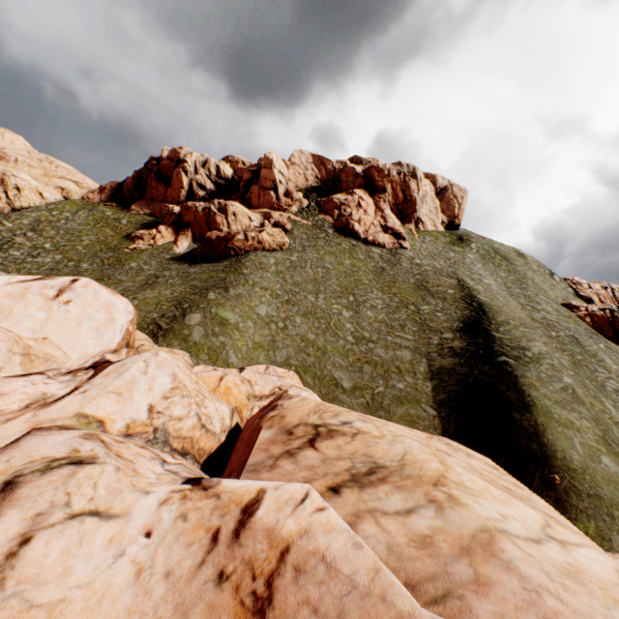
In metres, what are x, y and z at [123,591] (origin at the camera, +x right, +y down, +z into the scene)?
(-2.33, 3.53, 3.88)

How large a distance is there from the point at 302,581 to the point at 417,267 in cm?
4485

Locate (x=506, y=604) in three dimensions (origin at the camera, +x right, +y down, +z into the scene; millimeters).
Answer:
(2273, 3412, 3574)

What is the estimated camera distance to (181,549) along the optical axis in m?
4.36

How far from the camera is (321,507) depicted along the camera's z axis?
4824mm

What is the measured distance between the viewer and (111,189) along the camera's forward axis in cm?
4978

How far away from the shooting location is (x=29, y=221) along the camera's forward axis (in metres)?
40.5

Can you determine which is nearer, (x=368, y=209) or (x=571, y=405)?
(x=571, y=405)

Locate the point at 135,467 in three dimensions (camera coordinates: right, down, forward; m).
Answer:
(-3.25, 2.96, 5.79)

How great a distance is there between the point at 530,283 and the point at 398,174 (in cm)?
2974

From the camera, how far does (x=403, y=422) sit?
2158 centimetres

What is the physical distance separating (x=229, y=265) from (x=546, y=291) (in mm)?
54320

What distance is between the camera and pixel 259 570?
13.4 ft

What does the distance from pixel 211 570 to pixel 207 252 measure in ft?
116

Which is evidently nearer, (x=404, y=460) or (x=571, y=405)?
(x=404, y=460)

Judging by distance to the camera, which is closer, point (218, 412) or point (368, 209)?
point (218, 412)

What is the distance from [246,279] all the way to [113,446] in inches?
1039

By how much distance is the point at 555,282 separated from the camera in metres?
62.6

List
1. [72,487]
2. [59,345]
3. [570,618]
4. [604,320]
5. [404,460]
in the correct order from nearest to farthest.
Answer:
[570,618]
[72,487]
[404,460]
[59,345]
[604,320]

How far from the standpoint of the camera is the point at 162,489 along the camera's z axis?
5.16 metres

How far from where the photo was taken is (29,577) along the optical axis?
3742 millimetres

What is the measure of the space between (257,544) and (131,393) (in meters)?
5.36

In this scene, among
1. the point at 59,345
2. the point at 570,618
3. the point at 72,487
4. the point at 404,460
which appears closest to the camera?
the point at 570,618
